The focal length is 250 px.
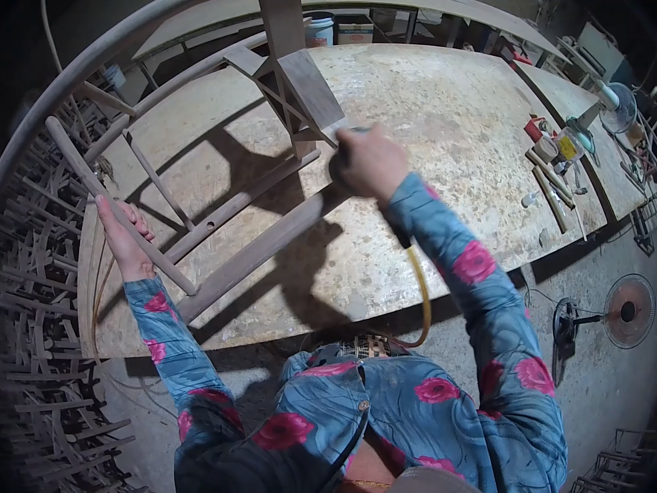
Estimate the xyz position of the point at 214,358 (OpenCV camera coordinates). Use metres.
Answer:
(-0.653, 0.639, 1.244)

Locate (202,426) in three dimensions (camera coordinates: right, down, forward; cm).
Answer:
(-14.5, 20.6, 20.9)

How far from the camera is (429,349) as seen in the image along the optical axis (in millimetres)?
1223

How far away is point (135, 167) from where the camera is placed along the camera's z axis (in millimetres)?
742

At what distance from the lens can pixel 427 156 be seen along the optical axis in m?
0.726

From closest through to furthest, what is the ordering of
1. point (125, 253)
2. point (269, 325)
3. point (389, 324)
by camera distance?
point (125, 253)
point (269, 325)
point (389, 324)

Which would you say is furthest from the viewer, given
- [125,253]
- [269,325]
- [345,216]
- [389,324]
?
[389,324]

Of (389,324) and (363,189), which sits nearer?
(363,189)

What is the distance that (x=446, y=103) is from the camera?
0.803m

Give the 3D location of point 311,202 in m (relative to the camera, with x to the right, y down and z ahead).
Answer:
(-0.028, -0.070, 0.405)

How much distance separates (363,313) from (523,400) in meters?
0.454

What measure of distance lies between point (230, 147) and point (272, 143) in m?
0.143

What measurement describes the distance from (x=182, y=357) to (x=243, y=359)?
1.066m

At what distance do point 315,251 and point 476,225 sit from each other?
0.472 m

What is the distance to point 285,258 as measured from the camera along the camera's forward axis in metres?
0.639

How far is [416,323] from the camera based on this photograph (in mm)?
1311

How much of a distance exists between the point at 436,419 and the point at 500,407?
66 mm

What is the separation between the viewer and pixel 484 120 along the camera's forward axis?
78.6 centimetres

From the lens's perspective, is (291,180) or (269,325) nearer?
(269,325)

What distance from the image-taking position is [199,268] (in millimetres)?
622

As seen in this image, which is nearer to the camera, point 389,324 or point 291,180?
point 291,180

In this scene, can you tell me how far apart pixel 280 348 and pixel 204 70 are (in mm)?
1246

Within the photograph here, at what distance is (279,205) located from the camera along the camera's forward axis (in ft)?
2.258
